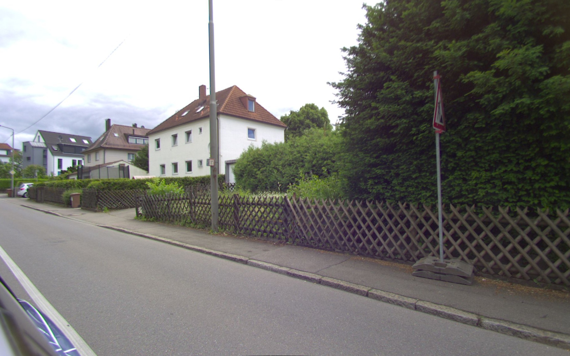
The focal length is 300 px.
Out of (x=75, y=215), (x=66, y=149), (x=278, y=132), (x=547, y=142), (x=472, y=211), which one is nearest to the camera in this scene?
(x=547, y=142)

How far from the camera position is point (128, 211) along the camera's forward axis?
15.3 metres

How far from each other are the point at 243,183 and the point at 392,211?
9.46m

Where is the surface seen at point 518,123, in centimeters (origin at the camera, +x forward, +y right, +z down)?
(418, 336, -74)

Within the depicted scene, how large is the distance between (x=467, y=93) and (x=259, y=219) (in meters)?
5.00

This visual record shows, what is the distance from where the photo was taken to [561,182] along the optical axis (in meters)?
3.91

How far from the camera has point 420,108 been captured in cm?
488

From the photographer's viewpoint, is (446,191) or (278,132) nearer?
(446,191)

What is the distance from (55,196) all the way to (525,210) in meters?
26.4

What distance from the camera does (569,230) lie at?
159 inches

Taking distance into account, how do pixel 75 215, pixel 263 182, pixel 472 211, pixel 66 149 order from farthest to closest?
pixel 66 149 > pixel 75 215 > pixel 263 182 > pixel 472 211

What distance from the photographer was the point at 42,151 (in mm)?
66819

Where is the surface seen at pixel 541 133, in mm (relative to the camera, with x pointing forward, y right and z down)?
(3973, 3501, -568)

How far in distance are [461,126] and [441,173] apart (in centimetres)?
79

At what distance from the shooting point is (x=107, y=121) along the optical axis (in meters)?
48.1

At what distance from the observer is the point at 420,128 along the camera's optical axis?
4694mm

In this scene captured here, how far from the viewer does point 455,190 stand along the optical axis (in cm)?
473

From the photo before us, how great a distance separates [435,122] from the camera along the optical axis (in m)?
4.73

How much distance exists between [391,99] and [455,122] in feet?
3.57

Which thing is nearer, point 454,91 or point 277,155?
point 454,91

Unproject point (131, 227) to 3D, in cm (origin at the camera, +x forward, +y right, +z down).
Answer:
(1026, -515, 169)

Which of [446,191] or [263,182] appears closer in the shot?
[446,191]

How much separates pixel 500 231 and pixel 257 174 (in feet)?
32.2
